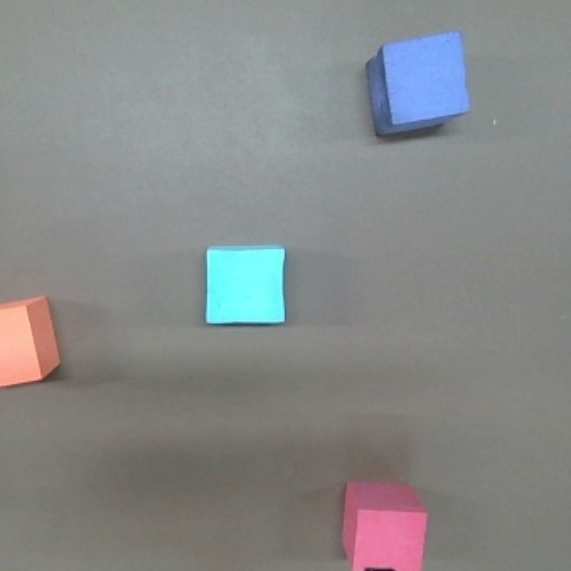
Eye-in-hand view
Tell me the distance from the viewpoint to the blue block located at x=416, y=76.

0.480 m

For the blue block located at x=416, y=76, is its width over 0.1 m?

no

